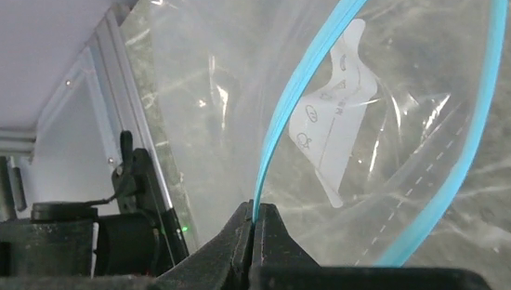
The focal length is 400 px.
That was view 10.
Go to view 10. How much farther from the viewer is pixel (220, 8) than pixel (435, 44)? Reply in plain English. The camera's distance to pixel (220, 8) is greater than its distance to pixel (435, 44) by 13.8 cm.
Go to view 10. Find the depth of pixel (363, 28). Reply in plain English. As far as I can tell, pixel (363, 28) is 29.0 cm from the camera.
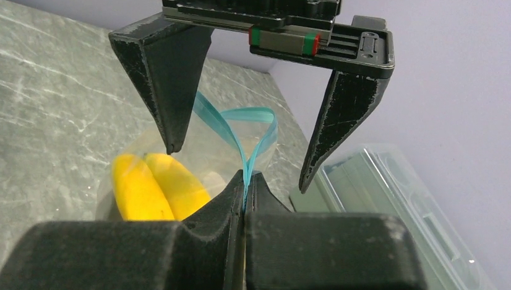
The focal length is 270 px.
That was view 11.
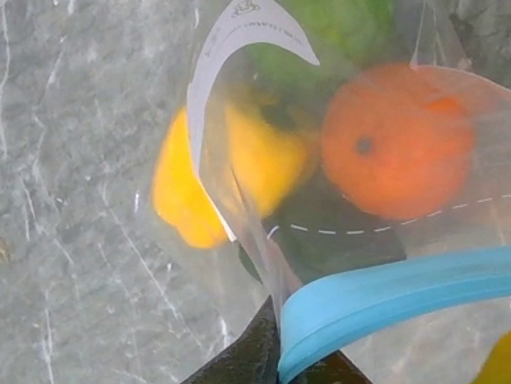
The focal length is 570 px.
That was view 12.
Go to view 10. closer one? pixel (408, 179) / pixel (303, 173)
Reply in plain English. Of pixel (408, 179) and pixel (303, 173), the shallower in depth is pixel (408, 179).
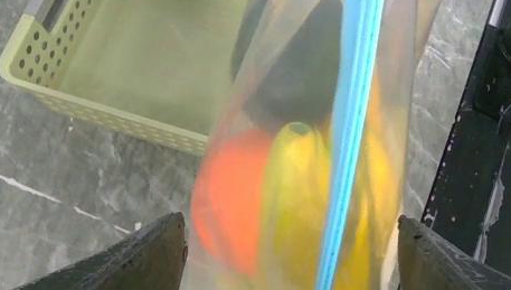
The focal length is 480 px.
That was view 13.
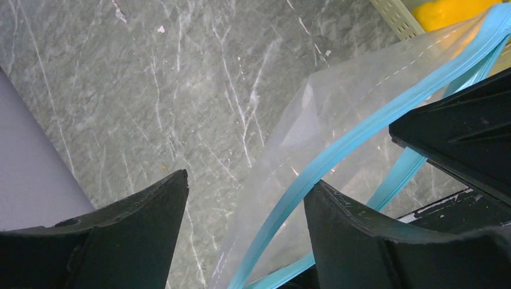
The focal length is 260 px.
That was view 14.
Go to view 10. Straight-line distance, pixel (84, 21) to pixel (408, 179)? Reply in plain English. The real-world distance between pixel (84, 21) and pixel (408, 179) is approximately 45.4 cm.
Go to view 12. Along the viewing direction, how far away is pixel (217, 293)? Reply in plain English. Pixel (217, 293) lies at roughly 37.0 cm from the camera.
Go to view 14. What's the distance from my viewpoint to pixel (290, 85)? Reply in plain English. The camera sees pixel (290, 85) at a depth of 37.7 cm.
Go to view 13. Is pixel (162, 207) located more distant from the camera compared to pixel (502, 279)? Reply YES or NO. YES
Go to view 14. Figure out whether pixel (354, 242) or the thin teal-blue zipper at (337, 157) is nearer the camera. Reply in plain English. Of pixel (354, 242) and the thin teal-blue zipper at (337, 157), the one nearer the lens is pixel (354, 242).
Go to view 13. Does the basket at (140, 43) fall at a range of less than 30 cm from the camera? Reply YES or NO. NO
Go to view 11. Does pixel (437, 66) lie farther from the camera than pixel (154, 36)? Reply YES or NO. YES
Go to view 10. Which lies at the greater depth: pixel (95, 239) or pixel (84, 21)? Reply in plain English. Of pixel (95, 239) and pixel (84, 21), the camera is farther from pixel (84, 21).
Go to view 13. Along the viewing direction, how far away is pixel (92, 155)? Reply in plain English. The estimated depth of pixel (92, 155) from the camera is 49.5 cm.
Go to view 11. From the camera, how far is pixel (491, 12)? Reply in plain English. The camera is separated from pixel (491, 12) by 52.4 cm.
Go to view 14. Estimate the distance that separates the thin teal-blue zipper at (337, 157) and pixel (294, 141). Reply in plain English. Pixel (294, 141) lies at a distance from the thin teal-blue zipper at (337, 157) of about 26.3 cm.
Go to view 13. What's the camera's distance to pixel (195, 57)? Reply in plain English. Pixel (195, 57) lies at roughly 53.3 cm from the camera.
